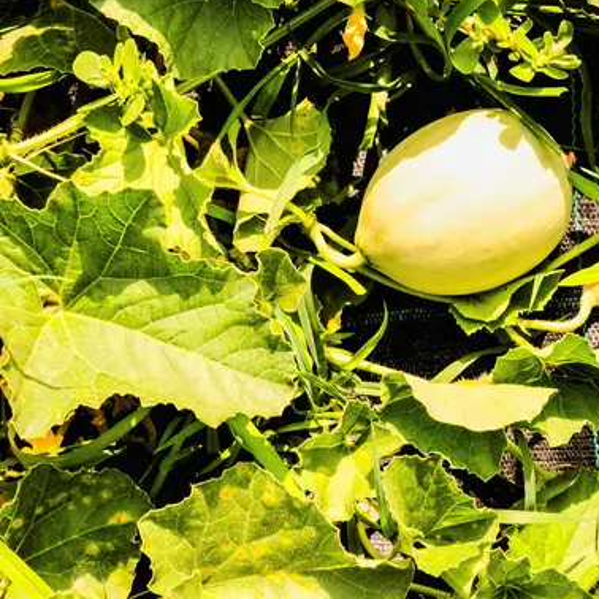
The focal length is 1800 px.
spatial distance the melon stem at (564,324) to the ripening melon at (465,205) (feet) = 0.5
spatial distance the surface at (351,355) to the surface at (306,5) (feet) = 1.0
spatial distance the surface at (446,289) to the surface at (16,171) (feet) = 1.2
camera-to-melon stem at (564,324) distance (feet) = 4.9
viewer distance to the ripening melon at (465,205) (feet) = 4.7
